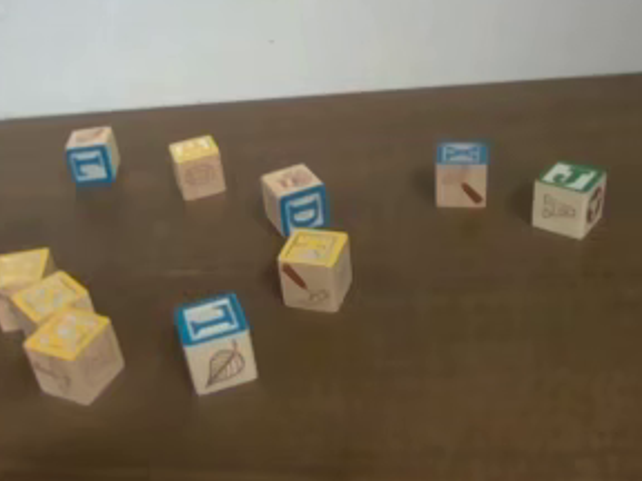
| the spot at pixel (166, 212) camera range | 19 inches |
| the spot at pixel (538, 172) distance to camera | 19 inches |
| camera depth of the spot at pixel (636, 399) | 13 inches |
